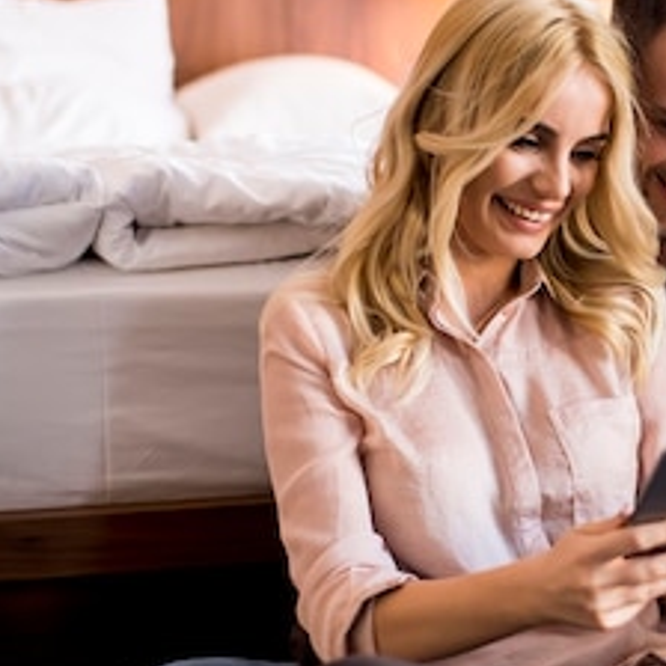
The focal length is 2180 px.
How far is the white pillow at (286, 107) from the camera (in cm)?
387.9
